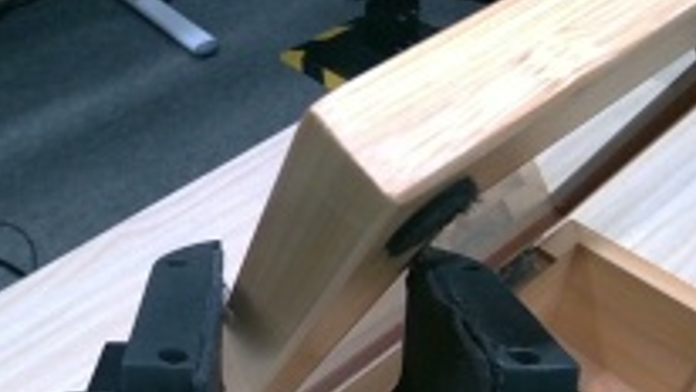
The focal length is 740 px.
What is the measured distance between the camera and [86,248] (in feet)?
1.520

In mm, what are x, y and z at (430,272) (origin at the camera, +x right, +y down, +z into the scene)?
(11, 10, 100)

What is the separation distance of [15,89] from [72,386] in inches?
66.51

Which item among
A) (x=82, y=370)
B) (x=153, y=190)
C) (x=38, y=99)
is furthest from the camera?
(x=38, y=99)

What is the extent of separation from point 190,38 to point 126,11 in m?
0.352

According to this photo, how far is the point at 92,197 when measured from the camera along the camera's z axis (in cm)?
152.0

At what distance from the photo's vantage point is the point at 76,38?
2.053 meters

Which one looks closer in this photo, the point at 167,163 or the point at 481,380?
the point at 481,380

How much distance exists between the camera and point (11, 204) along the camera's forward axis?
1511mm

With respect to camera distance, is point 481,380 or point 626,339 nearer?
point 481,380

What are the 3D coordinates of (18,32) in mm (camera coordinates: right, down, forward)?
(-968, -483, 2102)

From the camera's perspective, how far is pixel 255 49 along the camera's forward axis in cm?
197.1

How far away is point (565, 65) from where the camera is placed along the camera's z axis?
0.079 meters

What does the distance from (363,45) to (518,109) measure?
178.1 cm

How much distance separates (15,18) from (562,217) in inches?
85.72

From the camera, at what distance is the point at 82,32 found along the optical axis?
6.840 ft

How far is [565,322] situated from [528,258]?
54 millimetres

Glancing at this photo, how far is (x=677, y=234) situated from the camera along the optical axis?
0.464 m

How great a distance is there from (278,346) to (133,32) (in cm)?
211.0

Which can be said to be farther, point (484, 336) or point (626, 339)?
point (626, 339)

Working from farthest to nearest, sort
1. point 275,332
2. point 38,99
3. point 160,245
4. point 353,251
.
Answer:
point 38,99
point 160,245
point 275,332
point 353,251

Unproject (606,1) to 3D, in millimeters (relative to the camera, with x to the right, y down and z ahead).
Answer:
(27, -20, 84)

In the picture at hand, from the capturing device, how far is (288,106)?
5.795 ft
